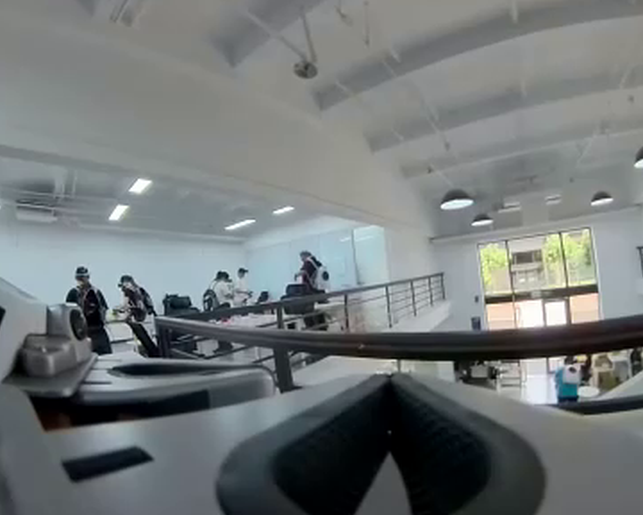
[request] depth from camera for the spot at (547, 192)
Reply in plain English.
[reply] 4.70 meters.
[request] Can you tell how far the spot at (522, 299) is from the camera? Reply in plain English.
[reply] 5.31 meters from the camera.
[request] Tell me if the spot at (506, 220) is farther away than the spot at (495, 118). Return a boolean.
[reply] true
